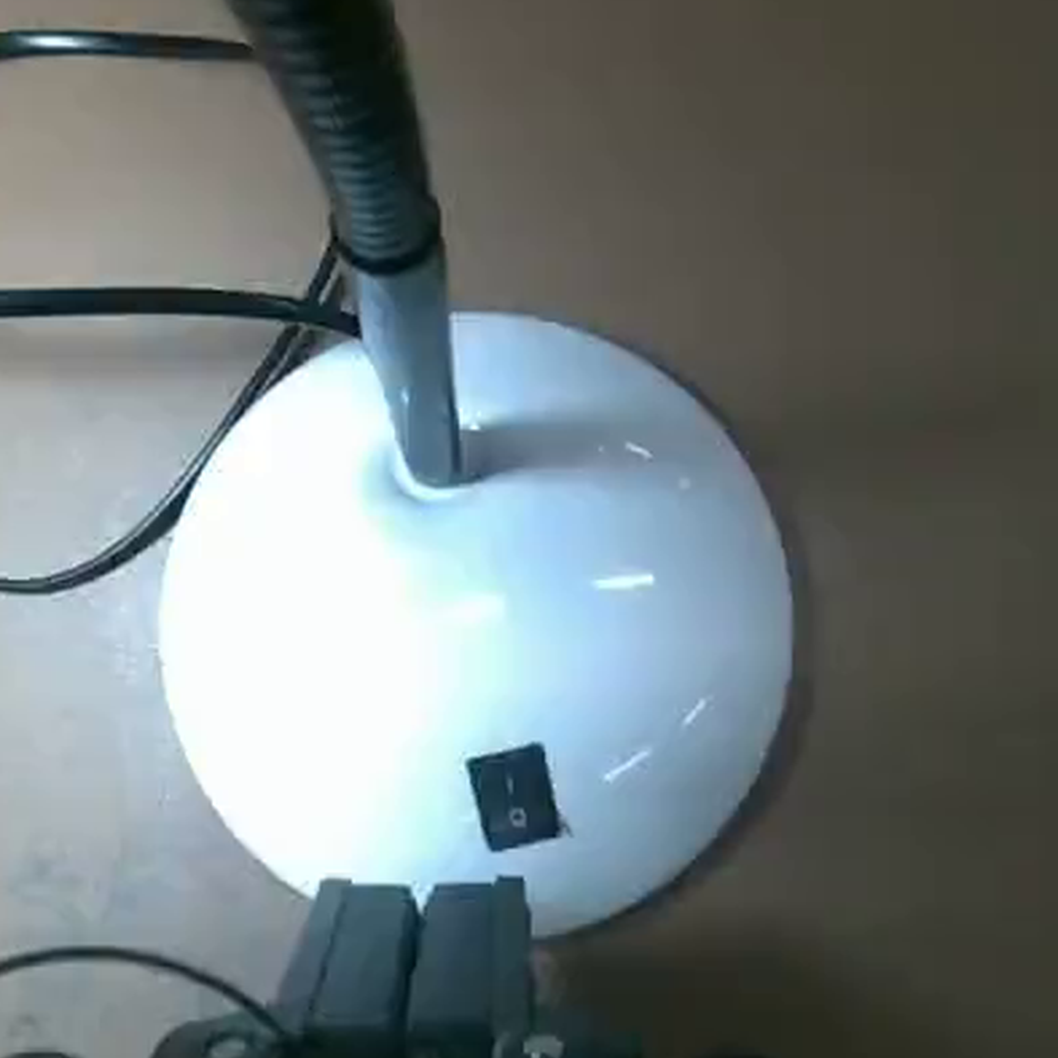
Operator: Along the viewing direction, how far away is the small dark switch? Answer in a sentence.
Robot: It's 211 mm away.
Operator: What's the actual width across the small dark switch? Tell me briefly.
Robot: Maybe 15 mm.
